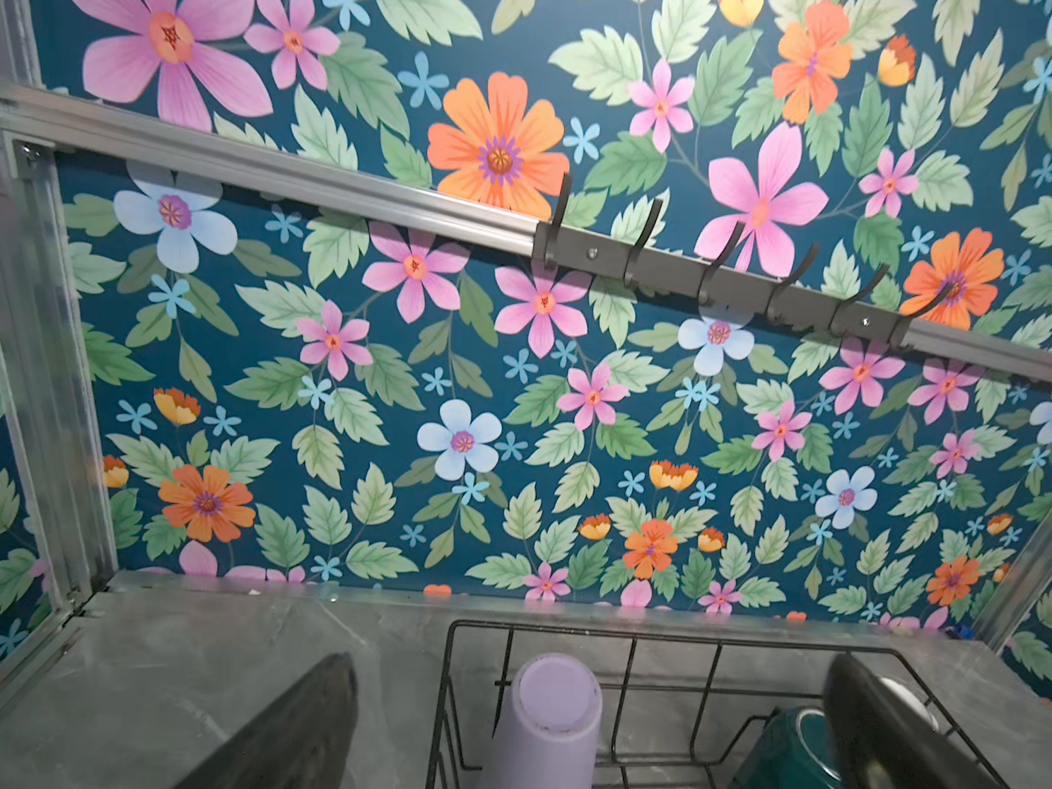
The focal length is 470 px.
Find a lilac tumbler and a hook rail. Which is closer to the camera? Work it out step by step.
Lilac tumbler: at (540, 732), depth ≈ 28.4 cm
Hook rail: at (735, 283), depth ≈ 44.9 cm
Depths: 28.4 < 44.9
Answer: lilac tumbler
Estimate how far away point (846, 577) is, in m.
0.682
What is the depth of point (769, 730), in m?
0.358
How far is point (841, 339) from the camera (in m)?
0.538
